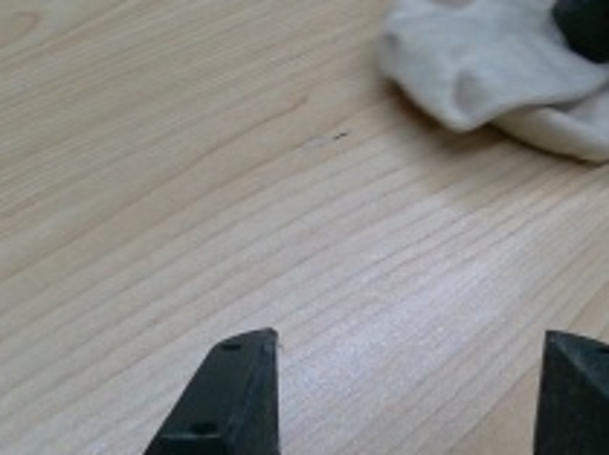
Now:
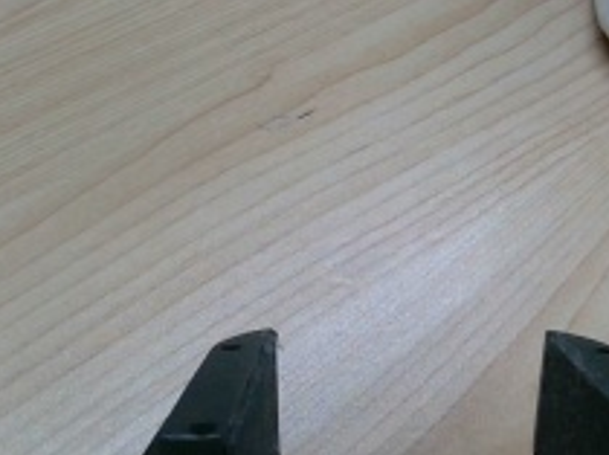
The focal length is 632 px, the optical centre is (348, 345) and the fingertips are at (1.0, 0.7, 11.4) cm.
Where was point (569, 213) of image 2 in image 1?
[593, 236]
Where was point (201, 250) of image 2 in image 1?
[242, 262]
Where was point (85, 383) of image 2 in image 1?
[131, 387]
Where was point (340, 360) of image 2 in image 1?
[376, 371]
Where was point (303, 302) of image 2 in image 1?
[339, 315]
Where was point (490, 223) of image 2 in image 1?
[518, 244]
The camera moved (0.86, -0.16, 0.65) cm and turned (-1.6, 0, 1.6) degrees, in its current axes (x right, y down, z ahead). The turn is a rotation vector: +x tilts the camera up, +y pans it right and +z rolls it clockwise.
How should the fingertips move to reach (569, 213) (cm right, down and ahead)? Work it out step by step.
In image 1: (593, 236)
Lens distortion: small
Corrected for the turn = (593, 236) rotated by (1.6, 0, -1.6) degrees = (591, 211)
Disparity in x = 591 − 569 = 22 px
Pixels from centre = 591 − 348 = 243 px
Depth = (focal length × move right − pixels from centre × move ahead) / disparity = (632 × 0.86 − 243 × 0.65) / 22 = (543.52 − 157.95) / 22 = 385.57 / 22 = 17.5 cm
Right of the camera = (x − centre x) × depth / focal length = (569 − 348) × 17.5 / 632 = 6.1 cm
Down from the camera = (y − centre y) × depth / focal length = (213 − 345) × 17.5 / 632 = -3.7 cm
From the fingertips = (right, down, depth) − fingertips = (6.1, -3.7, 17.5) − (1.0, 0.7, 11.4) = (5.1, -4.4, 6.1) cm
Between the fingers? no
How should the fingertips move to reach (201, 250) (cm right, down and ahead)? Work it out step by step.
In image 1: (242, 262)
Lens distortion: small
Corrected for the turn = (242, 262) rotated by (1.6, 0, -1.6) degrees = (239, 247)
Disparity in x = 239 − 201 = 38 px
Pixels from centre = 239 − 348 = -109 px
Depth = (focal length × move right − pixels from centre × move ahead) / disparity = (632 × 0.86 − (-109) × 0.65) / 38 = (543.52 − (-70.85)) / 38 = 614.37 / 38 = 16.2 cm
Right of the camera = (x − centre x) × depth / focal length = (201 − 348) × 16.2 / 632 = -3.8 cm
Down from the camera = (y − centre y) × depth / focal length = (250 − 345) × 16.2 / 632 = -2.4 cm
From the fingertips = (right, down, depth) − fingertips = (-3.8, -2.4, 16.2) − (1.0, 0.7, 11.4) = (-4.8, -3.1, 4.8) cm
Between the fingers? no
